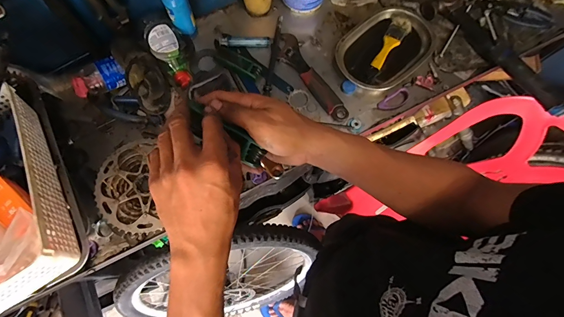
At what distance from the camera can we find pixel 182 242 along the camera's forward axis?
0.289 meters

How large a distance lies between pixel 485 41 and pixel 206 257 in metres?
0.716

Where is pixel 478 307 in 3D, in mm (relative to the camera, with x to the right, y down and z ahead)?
(129, 98, 222)

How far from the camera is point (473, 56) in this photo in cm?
70.0

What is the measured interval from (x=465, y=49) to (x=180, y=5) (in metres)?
0.608

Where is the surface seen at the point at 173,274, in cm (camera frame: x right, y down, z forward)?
(-10.6, 11.2, 29.8)

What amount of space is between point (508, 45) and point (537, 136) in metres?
0.261

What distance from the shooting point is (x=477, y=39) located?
698 millimetres

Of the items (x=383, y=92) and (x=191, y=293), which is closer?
(x=191, y=293)

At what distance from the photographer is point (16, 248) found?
34.5cm

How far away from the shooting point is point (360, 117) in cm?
66.5

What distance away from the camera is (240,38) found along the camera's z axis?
696 mm

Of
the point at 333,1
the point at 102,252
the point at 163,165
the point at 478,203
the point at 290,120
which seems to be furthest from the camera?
the point at 333,1

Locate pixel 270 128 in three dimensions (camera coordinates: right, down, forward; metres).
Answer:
(-0.013, -0.031, 0.325)

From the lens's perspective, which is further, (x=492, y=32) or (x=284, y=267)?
(x=284, y=267)

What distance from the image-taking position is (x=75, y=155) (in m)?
0.621

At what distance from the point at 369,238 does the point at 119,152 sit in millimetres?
470

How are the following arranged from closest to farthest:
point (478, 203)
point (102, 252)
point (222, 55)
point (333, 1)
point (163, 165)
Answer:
point (163, 165)
point (478, 203)
point (102, 252)
point (222, 55)
point (333, 1)

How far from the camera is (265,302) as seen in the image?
1.310m

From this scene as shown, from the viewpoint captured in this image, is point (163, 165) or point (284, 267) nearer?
point (163, 165)

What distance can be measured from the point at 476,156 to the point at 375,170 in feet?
3.611

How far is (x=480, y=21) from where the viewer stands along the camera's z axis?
68.8 centimetres

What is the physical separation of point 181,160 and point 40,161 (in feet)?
1.086
